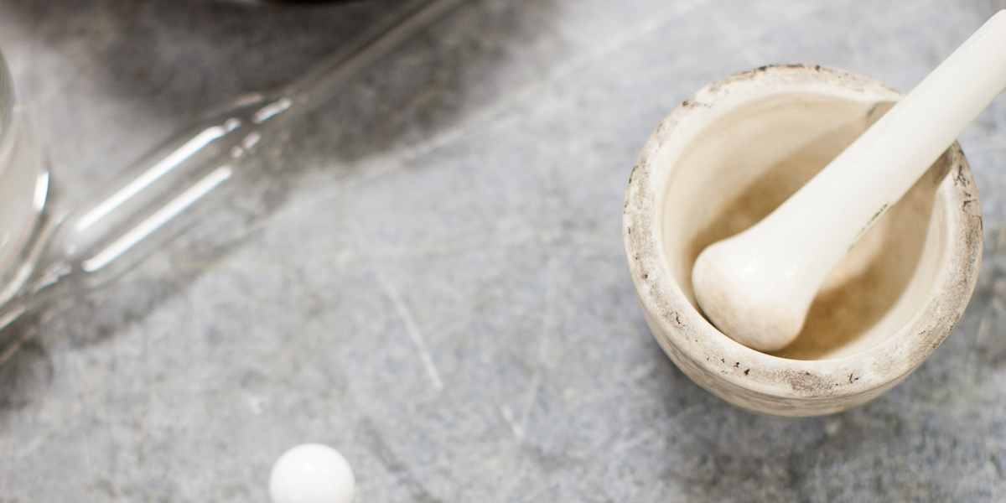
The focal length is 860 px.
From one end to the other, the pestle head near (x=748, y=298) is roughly 3.6cm.
